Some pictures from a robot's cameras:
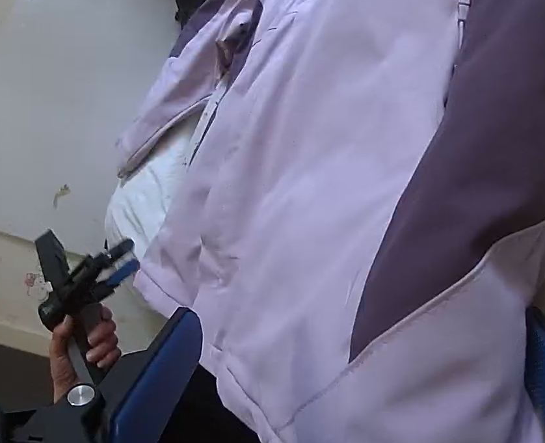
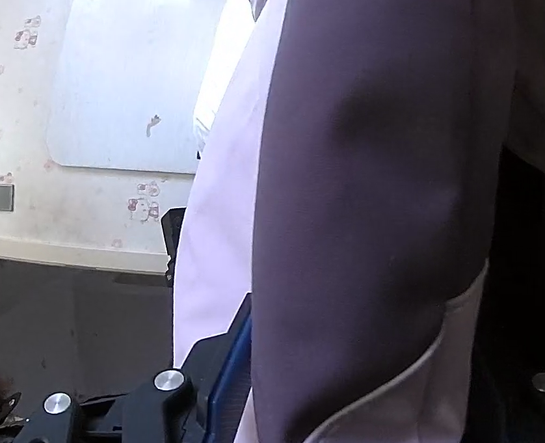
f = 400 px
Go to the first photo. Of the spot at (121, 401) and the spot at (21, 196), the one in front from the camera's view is the spot at (121, 401).
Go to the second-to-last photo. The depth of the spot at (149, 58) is 1011 mm.
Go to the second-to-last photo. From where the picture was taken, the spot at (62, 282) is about 463 mm away.
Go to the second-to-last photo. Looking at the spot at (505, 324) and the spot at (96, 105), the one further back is the spot at (96, 105).
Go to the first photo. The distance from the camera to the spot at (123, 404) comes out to 72 mm.
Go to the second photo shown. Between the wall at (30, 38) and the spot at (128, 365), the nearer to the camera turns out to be the wall at (30, 38).
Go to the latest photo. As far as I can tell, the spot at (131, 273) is 1218 mm from the camera.
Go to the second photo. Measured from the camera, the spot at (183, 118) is 1109 mm away.
